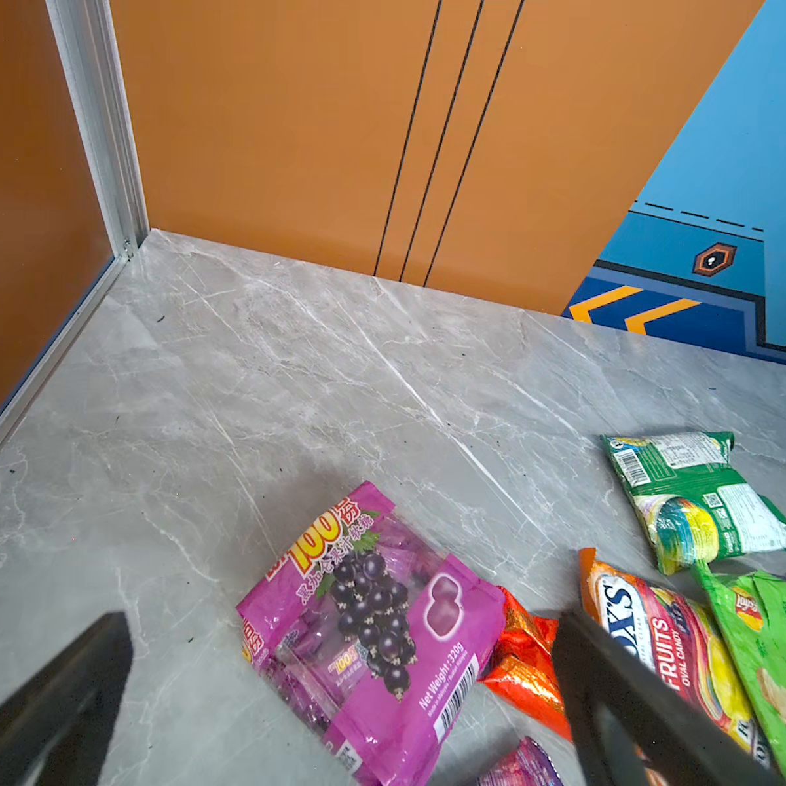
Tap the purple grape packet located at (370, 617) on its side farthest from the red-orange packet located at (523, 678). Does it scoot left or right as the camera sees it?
right

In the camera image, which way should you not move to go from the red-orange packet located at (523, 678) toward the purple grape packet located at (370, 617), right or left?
right

